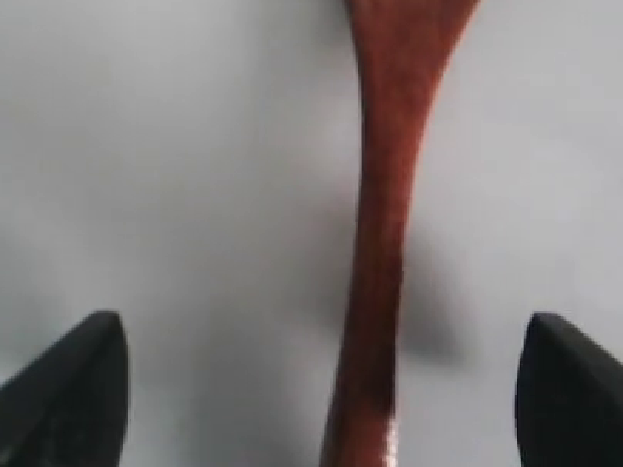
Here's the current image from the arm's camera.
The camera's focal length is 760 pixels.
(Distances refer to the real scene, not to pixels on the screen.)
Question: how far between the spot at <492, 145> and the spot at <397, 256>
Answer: About 3 centimetres

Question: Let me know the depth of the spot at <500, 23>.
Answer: About 13 centimetres

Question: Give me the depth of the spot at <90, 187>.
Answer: About 13 centimetres

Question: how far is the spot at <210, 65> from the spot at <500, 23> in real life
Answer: About 5 centimetres

